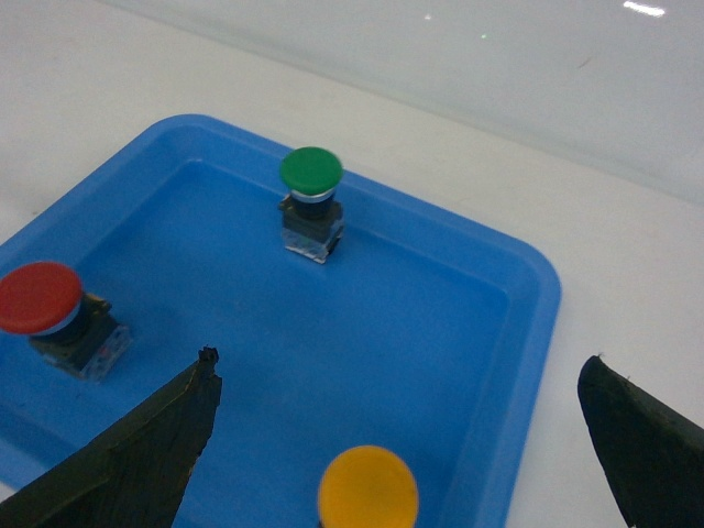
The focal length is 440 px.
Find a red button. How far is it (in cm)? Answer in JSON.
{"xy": [39, 298], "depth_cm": 20.4}
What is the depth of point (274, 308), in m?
0.292
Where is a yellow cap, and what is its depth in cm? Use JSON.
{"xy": [369, 488], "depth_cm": 16.6}
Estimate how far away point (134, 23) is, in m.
0.494
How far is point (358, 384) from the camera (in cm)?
26.7
